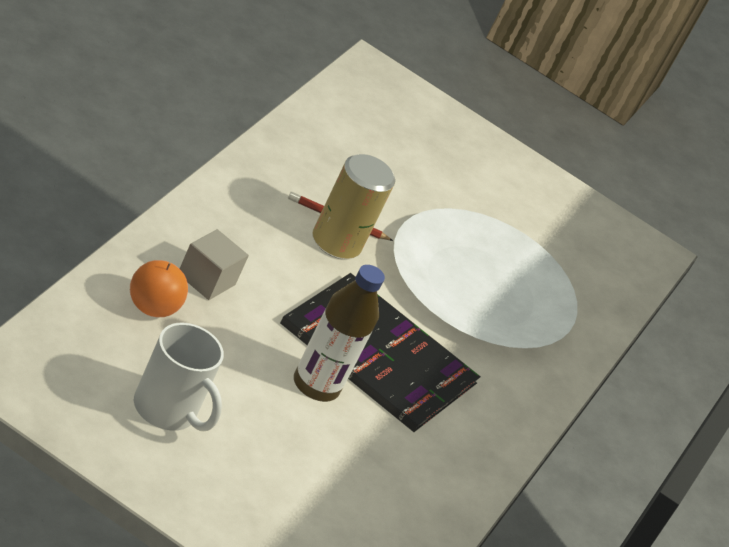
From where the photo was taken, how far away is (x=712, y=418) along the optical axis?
6.770ft

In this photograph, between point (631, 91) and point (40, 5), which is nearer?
point (40, 5)

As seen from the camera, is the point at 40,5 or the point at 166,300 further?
the point at 40,5

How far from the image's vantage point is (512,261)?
2841mm

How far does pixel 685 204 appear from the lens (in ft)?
13.992

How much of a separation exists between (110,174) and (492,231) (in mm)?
1022

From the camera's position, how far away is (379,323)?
8.661 feet

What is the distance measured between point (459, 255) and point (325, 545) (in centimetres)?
58.0

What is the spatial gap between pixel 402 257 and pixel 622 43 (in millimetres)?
1686

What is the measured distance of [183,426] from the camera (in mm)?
2397

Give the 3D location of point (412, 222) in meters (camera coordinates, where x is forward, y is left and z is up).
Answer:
(2.800, -0.061, 0.065)

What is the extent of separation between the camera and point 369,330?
2.457m

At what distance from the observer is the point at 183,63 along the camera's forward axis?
399.5 centimetres

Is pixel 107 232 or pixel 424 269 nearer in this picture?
pixel 424 269

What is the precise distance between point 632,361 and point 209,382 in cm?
161.6

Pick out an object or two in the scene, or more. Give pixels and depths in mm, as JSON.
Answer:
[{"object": "plate", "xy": [485, 278], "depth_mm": 2798}, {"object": "block", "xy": [213, 264], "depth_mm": 2549}]

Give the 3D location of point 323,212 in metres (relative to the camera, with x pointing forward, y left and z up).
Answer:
(2.707, 0.050, 0.075)

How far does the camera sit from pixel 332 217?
2690 millimetres
